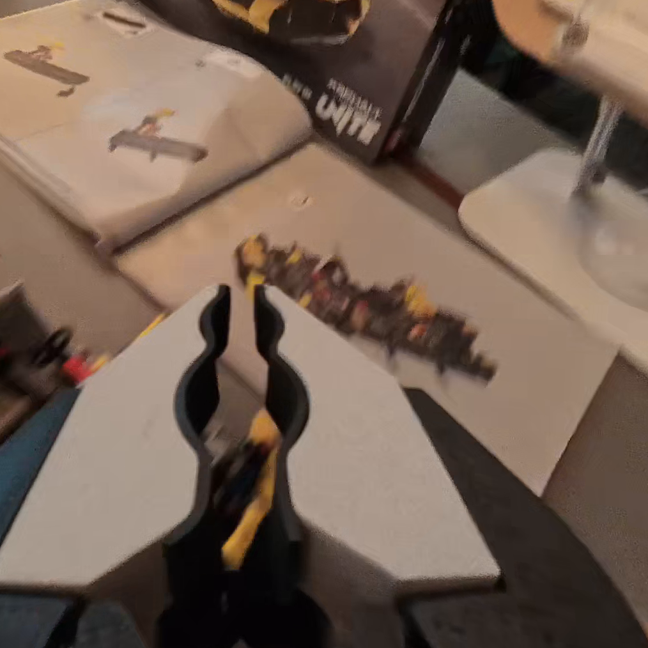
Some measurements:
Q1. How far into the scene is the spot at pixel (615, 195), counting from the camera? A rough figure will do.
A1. 46 centimetres

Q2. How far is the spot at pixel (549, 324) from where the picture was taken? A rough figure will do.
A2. 35 centimetres

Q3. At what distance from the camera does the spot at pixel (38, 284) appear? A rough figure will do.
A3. 27 centimetres

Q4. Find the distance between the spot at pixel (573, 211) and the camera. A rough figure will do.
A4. 44 centimetres

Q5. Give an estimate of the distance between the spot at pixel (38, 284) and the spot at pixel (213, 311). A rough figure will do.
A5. 20 centimetres

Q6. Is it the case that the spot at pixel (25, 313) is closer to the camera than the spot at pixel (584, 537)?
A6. Yes

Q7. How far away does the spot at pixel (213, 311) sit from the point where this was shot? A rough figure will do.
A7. 12 centimetres

